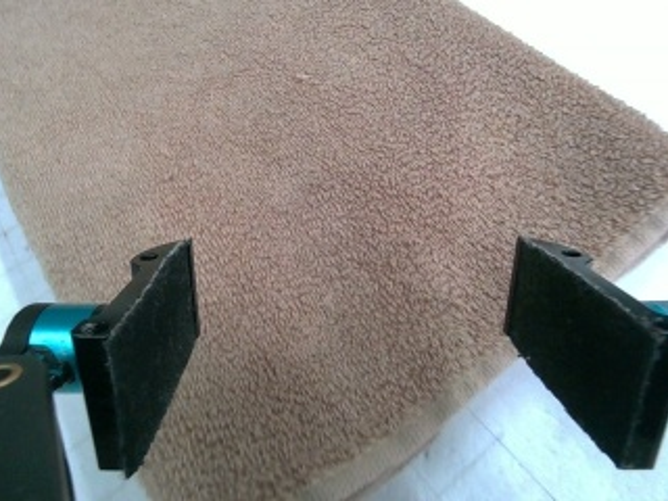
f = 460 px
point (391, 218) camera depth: 6.4 in
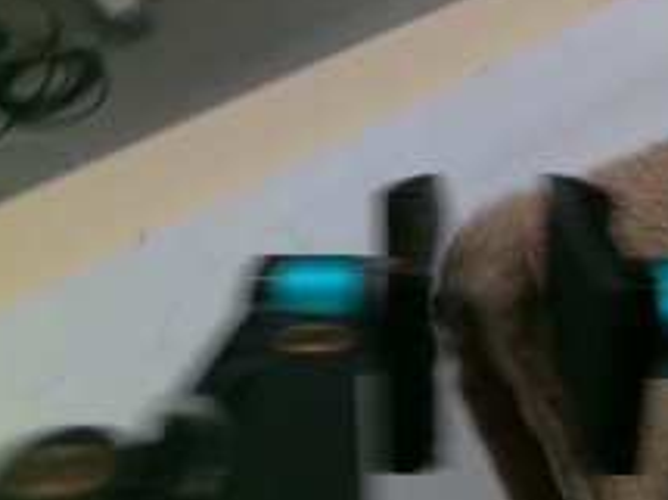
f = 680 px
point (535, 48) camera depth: 14.4 in
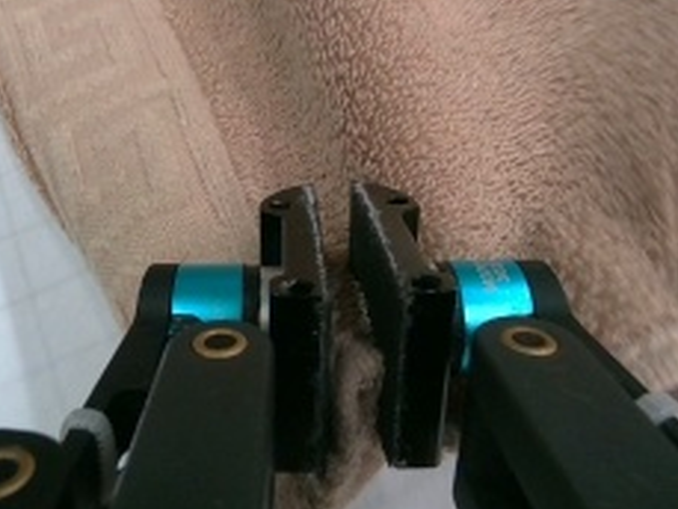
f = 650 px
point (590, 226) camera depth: 5.3 in
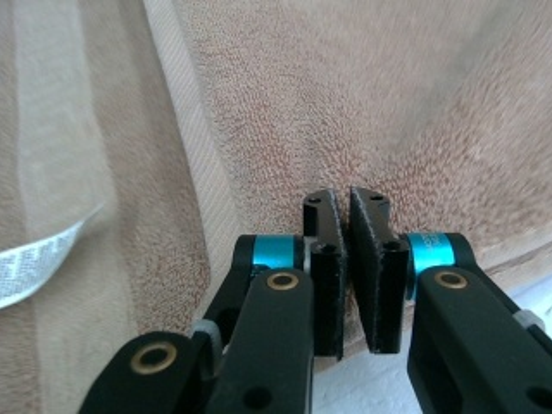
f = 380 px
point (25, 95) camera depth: 9.3 in
